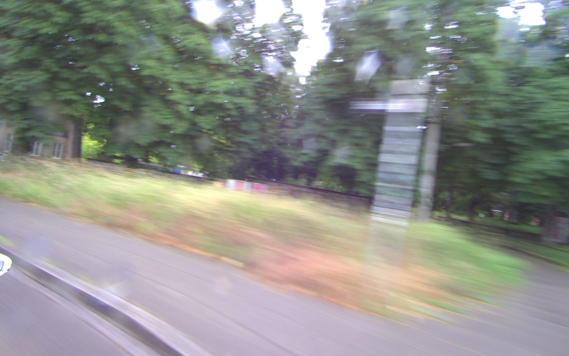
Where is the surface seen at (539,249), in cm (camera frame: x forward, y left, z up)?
(1347, -1167, -279)

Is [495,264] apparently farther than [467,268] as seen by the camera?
Yes

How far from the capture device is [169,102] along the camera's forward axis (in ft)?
40.4

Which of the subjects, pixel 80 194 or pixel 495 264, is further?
pixel 80 194

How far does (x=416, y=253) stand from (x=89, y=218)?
7.32 meters

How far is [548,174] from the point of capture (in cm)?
1182

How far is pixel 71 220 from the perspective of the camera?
6775mm

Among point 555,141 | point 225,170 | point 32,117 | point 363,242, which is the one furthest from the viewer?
point 225,170

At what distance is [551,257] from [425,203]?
5033 mm

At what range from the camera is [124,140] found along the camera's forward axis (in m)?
13.5

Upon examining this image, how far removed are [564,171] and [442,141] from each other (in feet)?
15.2

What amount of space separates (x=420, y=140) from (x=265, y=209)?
390 inches

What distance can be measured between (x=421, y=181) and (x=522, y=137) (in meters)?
5.17

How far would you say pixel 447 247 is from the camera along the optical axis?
5.72 m

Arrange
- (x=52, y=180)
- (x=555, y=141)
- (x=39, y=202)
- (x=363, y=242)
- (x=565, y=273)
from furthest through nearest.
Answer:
1. (x=555, y=141)
2. (x=52, y=180)
3. (x=565, y=273)
4. (x=39, y=202)
5. (x=363, y=242)

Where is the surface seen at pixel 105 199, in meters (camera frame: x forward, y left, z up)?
(6.97, 4.31, -0.31)

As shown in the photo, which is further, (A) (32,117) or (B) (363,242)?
(A) (32,117)

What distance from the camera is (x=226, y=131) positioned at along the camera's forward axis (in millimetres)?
16276

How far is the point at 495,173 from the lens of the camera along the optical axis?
14179mm

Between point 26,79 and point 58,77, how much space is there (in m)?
1.04

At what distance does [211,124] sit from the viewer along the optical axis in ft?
43.5

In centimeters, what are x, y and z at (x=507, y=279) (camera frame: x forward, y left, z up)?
(590, -448, -182)

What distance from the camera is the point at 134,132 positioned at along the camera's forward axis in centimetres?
1255
